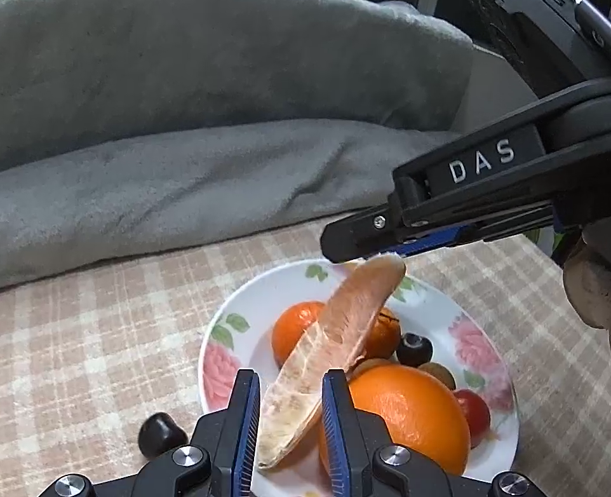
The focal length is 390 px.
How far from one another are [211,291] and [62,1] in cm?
22.9

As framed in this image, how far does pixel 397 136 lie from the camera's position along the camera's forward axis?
1.286 ft

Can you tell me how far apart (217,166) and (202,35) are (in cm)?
10.4

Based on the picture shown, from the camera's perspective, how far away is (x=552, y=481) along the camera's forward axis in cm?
17.9

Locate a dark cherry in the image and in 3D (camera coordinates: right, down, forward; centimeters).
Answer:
[412,349], at (6.4, 5.9, 22.0)

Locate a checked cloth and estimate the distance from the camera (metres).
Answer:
(13, 367), 0.176 metres

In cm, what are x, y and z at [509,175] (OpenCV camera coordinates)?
(5.1, -1.9, 8.8)

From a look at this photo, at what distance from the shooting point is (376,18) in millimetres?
319

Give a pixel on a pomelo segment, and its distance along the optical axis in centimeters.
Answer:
(329, 348), 17.0 centimeters

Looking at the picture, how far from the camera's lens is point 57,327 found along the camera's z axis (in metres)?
0.21

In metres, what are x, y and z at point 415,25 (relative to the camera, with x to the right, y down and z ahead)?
(0.114, -0.232, 0.345)

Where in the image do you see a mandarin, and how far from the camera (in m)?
[296,329], 0.200 m

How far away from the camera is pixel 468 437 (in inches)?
5.17

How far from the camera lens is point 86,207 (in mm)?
233

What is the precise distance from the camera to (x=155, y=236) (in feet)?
0.88

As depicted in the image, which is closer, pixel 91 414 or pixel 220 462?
pixel 220 462

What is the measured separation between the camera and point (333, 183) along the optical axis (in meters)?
0.35

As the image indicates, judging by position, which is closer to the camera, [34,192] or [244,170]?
[34,192]

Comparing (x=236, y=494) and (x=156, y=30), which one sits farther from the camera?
(x=156, y=30)

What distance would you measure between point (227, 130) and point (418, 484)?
0.29m

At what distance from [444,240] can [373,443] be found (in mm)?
113

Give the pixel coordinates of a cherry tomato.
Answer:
(472, 410)

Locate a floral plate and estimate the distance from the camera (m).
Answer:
(235, 316), 0.210 m
